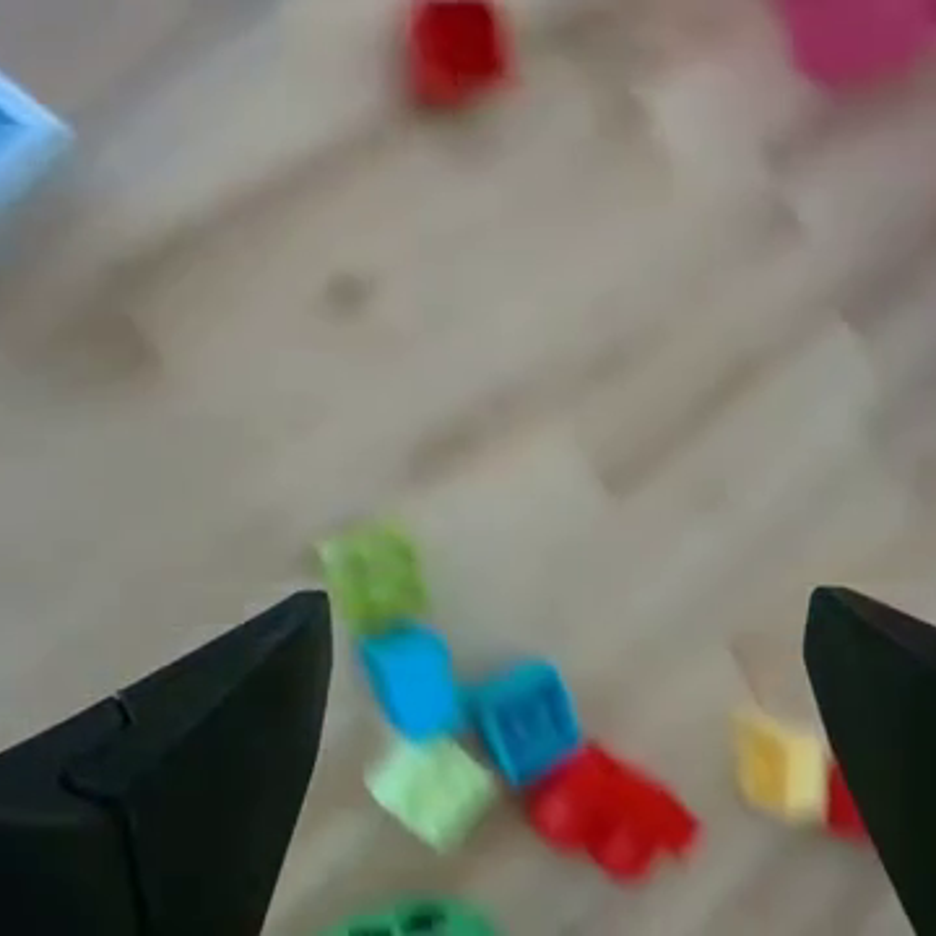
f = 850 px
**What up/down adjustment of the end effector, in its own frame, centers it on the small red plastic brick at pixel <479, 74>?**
up by 8.8 cm

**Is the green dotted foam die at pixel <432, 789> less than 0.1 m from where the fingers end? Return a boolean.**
false

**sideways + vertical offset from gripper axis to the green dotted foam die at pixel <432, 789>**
left by 3.5 cm / down by 15.2 cm

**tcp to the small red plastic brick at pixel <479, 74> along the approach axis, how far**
23.6 cm

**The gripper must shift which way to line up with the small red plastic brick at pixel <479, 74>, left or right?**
left

